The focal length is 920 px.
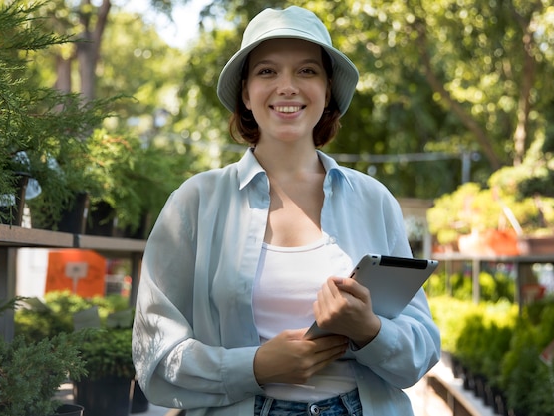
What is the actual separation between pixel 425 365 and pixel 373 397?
0.44 ft

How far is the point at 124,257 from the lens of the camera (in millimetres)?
7557

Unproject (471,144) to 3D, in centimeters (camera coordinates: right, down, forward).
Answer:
(323, -106, 1522)

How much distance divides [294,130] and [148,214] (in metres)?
3.28

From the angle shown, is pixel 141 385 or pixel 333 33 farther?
pixel 333 33

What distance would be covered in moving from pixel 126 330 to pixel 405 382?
2327 mm

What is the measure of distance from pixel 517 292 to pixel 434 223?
2238mm

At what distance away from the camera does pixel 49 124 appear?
101 inches

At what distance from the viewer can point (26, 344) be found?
8.01ft

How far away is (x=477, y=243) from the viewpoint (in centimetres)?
846

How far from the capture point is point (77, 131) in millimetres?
2721

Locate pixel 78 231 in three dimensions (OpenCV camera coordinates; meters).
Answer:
(-0.80, 0.10, 3.69)

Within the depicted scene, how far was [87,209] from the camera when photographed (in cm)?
375

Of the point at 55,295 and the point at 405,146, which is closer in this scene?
the point at 55,295

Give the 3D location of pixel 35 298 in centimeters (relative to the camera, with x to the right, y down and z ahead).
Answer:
(-97, 36, 370)

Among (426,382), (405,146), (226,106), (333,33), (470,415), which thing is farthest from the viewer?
(405,146)

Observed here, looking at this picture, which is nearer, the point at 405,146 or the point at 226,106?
the point at 226,106

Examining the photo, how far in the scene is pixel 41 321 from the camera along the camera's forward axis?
4164 millimetres

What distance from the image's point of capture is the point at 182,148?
14.8 meters

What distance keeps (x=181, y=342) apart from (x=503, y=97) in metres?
11.9

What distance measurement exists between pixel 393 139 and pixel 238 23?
8560 millimetres

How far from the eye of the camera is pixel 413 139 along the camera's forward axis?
1971 cm

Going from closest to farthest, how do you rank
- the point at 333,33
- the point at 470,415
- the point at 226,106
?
the point at 226,106 < the point at 470,415 < the point at 333,33
